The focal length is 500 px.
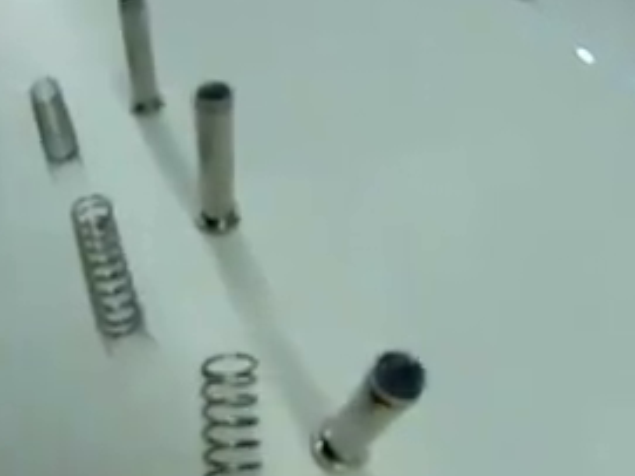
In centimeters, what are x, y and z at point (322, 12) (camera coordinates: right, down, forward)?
(0.7, -14.6, 29.9)

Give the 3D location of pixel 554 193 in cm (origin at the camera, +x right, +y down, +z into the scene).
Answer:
(11.7, -2.3, 22.3)

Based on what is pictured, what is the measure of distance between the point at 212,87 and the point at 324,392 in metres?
0.098

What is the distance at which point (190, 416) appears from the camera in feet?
0.446

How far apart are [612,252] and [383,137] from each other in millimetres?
124

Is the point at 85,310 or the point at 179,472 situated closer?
the point at 179,472

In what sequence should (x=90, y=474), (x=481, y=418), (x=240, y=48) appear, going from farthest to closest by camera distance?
(x=240, y=48), (x=481, y=418), (x=90, y=474)

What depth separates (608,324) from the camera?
7.10 inches

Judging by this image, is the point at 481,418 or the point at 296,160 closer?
the point at 481,418

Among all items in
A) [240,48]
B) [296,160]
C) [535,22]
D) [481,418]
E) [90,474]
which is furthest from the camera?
[535,22]

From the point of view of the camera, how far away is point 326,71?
10.00 inches

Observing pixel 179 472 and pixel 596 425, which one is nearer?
pixel 179 472

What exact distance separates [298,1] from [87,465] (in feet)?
0.979

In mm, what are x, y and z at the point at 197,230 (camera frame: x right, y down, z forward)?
(-44, -3, 178)

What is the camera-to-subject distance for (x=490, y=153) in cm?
23.2

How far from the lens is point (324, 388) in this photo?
0.148 meters

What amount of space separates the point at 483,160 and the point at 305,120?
8.7cm

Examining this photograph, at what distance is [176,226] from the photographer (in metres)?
0.178

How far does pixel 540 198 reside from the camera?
219 mm

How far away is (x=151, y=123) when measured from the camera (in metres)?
0.212

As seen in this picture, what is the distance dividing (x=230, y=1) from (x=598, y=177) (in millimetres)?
248

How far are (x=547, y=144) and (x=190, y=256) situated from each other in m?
0.197

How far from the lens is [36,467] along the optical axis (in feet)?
0.382
